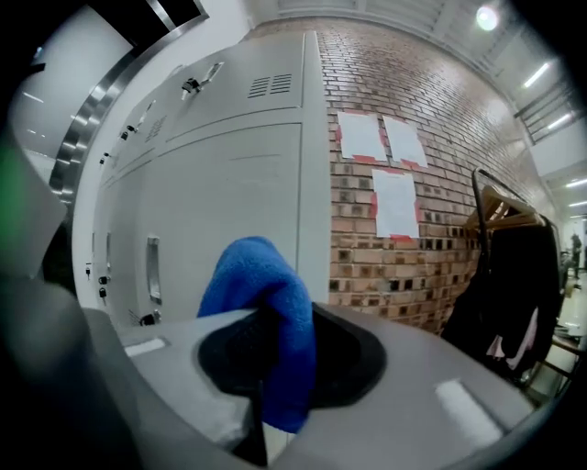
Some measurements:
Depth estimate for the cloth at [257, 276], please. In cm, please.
8.0
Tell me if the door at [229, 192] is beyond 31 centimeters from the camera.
no
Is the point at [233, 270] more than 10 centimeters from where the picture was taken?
no
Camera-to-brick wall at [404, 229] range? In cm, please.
49.5
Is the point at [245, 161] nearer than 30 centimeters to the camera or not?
yes
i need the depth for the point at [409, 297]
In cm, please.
47.1
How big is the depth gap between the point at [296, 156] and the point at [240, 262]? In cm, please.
5.3
